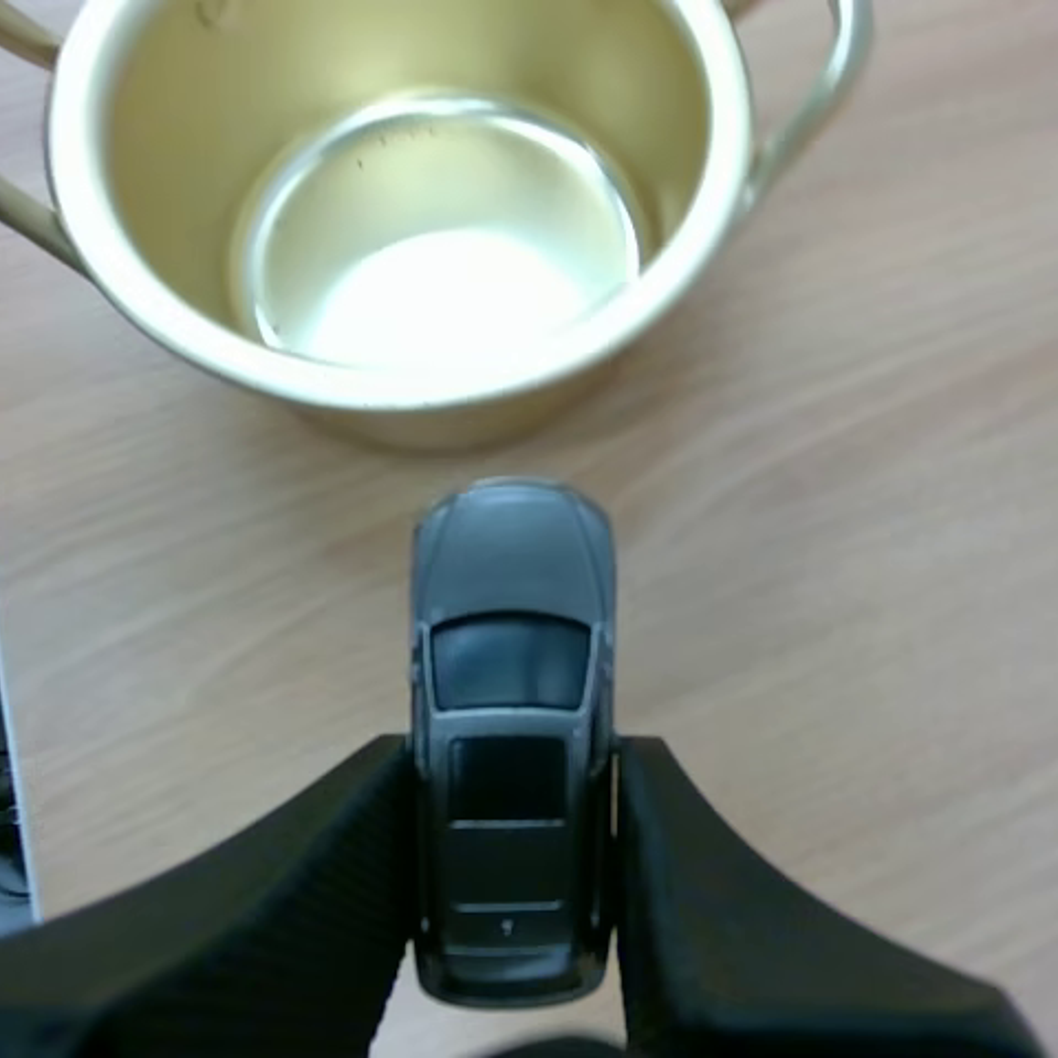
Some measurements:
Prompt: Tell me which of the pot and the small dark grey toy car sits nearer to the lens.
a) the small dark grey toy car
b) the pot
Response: a) the small dark grey toy car

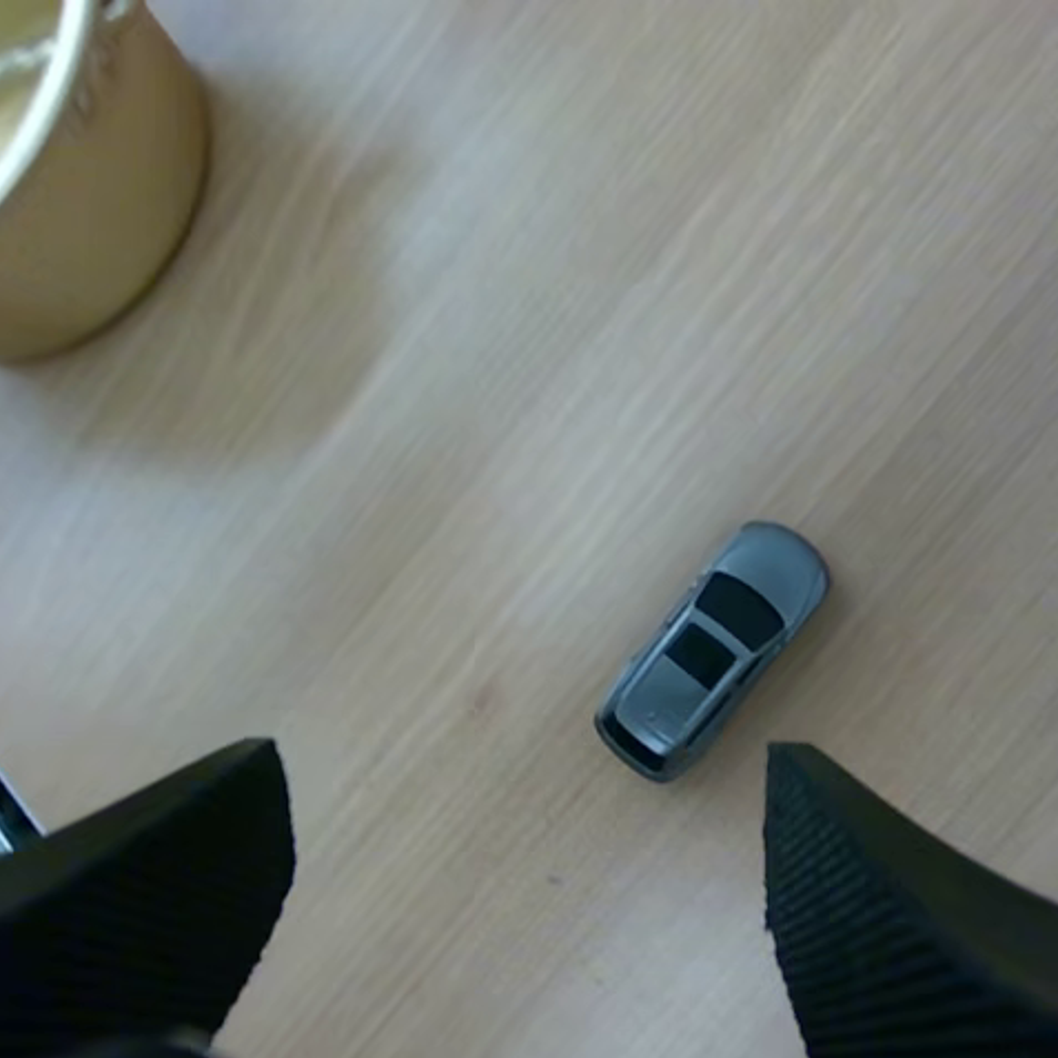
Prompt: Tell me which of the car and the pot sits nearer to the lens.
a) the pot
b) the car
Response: b) the car

